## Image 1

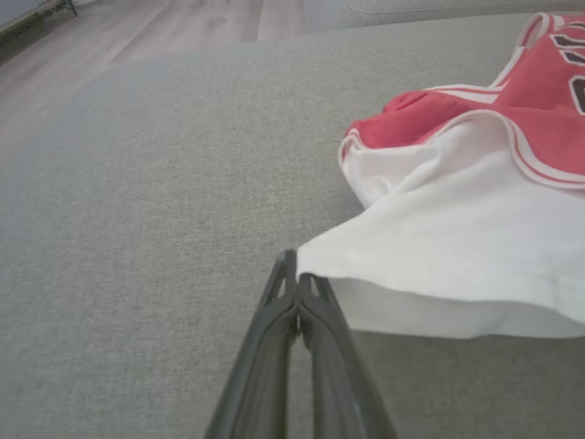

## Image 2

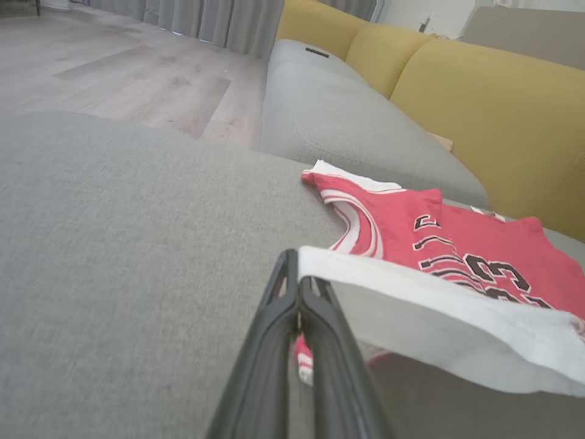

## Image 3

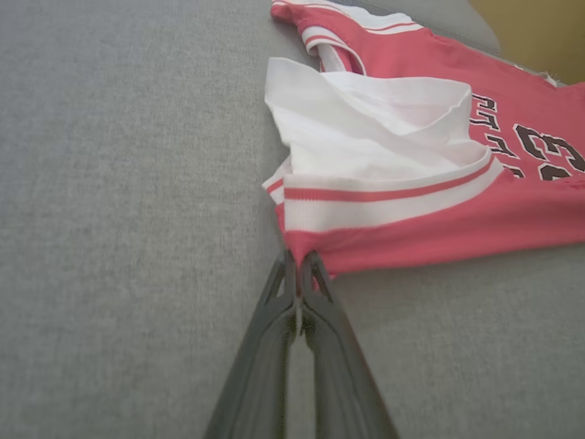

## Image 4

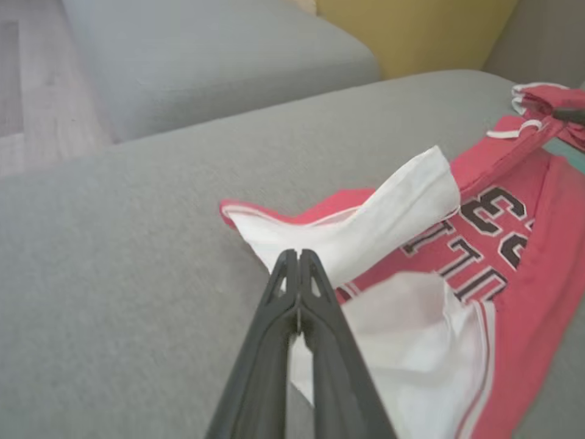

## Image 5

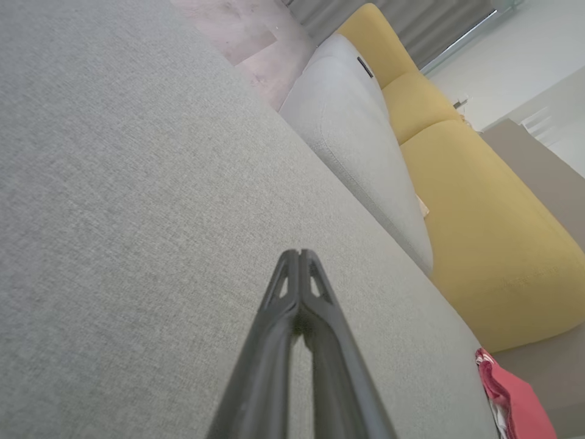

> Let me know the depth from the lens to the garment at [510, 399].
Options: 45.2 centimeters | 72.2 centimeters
45.2 centimeters
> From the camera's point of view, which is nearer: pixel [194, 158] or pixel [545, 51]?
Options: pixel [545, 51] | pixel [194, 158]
pixel [194, 158]
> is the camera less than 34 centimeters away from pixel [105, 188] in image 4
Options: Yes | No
Yes
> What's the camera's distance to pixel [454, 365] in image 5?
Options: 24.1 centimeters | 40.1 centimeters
40.1 centimeters
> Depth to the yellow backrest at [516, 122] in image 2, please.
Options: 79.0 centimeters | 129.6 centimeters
79.0 centimeters
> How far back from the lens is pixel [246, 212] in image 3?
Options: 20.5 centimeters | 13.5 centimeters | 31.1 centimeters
13.5 centimeters
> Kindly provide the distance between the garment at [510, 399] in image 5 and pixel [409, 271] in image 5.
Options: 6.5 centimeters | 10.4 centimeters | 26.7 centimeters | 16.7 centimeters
26.7 centimeters
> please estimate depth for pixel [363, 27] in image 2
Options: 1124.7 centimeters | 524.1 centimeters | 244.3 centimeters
244.3 centimeters
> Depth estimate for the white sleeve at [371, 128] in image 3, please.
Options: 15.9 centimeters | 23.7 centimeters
15.9 centimeters
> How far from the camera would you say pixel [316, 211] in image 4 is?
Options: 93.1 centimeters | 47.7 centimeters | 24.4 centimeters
24.4 centimeters
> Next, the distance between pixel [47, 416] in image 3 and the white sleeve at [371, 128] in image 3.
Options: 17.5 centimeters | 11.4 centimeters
17.5 centimeters
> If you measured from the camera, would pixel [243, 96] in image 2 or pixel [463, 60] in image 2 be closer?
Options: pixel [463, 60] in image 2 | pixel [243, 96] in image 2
pixel [463, 60] in image 2
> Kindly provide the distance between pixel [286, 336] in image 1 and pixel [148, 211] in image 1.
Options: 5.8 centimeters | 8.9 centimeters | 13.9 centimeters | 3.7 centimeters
13.9 centimeters
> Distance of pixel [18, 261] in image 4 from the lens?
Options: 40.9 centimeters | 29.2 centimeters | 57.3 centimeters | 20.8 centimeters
20.8 centimeters
